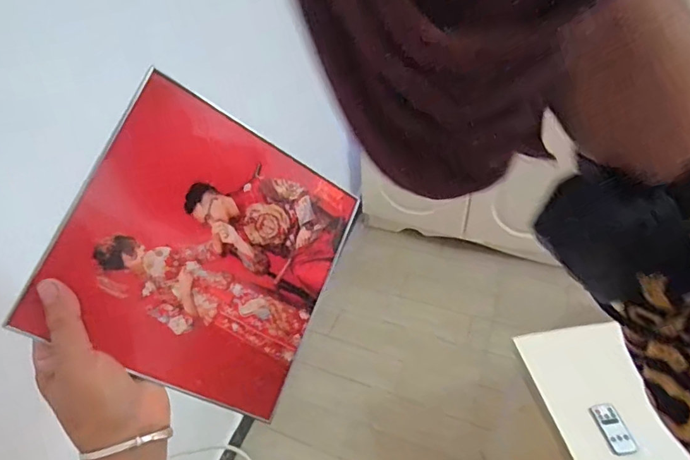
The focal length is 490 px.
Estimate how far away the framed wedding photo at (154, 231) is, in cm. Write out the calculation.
Endpoints: (263, 137), (129, 372)
Physical size ~ 20.5 cm
Size in the image = sqrt((263 - 129)**2 + (372 - 137)**2) = 271 px
Depth = focal length * physical size / size in the image = 490 * 20.5 / 271 = 37.1 cm
